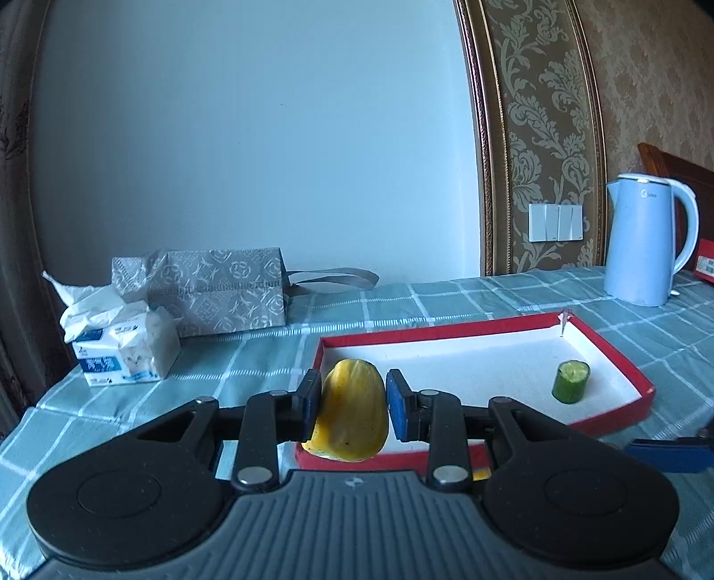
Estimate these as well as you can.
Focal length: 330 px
**Question:** Could you check if point [524, 523] is closer to the camera than 9.1cm?
**Answer:** yes

**Question:** Which one is deeper in the image, point [499, 416] or point [119, 278]? Reply in plain English.
**Answer:** point [119, 278]

**Question:** Estimate the distance between the camera and point [400, 26]. Measure in cm. Roughly is fine. Reply in plain English.
**Answer:** Close to 60cm.

**Question:** Find out if point [549, 201] is farther than 30cm from the camera
**Answer:** yes

**Question:** Judge whether point [278, 32] lies more than 40cm away from the camera.
**Answer:** yes

